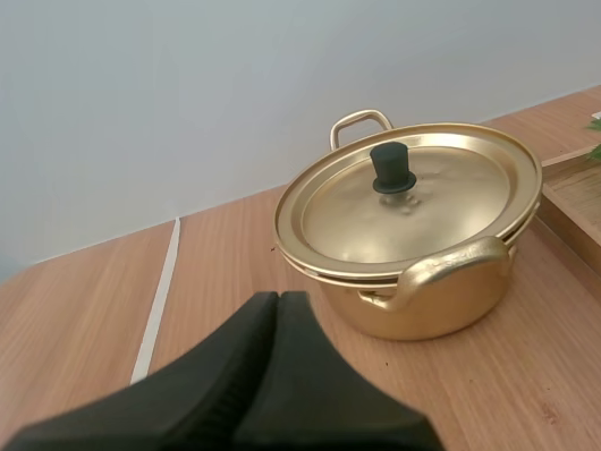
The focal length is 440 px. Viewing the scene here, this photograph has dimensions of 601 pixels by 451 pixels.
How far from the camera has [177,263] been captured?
436 millimetres

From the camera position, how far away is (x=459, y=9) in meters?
0.414

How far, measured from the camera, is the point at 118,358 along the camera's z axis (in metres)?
0.347

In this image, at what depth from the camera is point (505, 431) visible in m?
0.209

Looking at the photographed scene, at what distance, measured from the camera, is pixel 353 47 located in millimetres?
426

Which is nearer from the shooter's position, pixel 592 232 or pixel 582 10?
pixel 592 232

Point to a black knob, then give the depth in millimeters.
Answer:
(391, 168), 263 millimeters

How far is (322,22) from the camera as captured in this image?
0.411 meters

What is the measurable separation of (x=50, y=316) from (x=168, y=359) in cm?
17.0

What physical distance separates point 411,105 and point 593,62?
0.208 m

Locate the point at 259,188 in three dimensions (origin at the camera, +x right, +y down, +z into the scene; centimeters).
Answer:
(-4.6, -4.2, 50.4)

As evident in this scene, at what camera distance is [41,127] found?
1.463 feet

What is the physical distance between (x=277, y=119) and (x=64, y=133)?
0.694 feet

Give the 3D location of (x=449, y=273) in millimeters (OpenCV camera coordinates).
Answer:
(64, 21, 185)

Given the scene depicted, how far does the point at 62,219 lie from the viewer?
0.504 metres

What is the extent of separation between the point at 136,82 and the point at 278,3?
0.505ft

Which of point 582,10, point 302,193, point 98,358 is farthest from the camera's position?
point 582,10

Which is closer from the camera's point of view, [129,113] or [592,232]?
[592,232]
